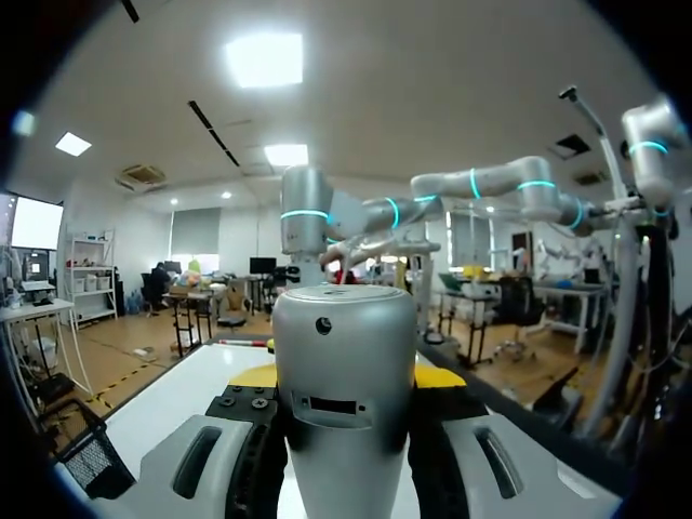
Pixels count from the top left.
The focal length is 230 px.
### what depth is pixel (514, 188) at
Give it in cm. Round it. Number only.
53

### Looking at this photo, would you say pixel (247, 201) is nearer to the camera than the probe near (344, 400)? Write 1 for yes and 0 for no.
0

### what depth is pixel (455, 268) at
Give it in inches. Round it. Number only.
189

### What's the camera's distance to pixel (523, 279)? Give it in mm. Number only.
1950

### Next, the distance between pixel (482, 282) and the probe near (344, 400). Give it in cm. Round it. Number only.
471

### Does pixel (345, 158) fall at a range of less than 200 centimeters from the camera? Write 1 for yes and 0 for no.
0

